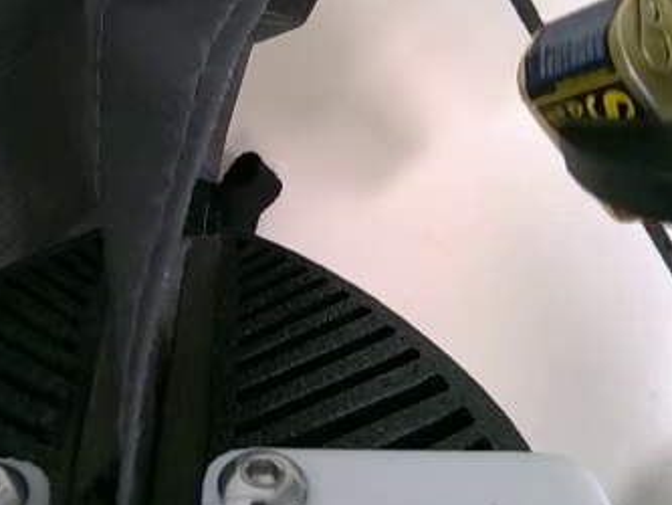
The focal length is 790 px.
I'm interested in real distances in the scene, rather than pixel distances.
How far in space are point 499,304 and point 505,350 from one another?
0.076ft

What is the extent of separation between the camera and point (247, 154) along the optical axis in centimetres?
33.5

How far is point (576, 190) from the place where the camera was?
0.469m

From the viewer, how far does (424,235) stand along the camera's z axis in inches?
15.55

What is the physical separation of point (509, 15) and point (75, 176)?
302mm

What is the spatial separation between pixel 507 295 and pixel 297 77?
158 mm

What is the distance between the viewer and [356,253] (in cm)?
36.8

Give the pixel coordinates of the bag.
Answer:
(156, 51)

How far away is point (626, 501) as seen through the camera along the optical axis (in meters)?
0.451

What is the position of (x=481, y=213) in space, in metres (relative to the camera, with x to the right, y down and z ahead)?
(0.073, -0.021, 0.420)

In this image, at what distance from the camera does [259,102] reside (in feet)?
1.148

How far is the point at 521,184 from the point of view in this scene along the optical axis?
442 millimetres

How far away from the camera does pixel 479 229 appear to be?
0.417 meters

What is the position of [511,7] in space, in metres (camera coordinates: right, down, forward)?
(0.102, -0.144, 0.467)

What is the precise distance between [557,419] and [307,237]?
0.173m
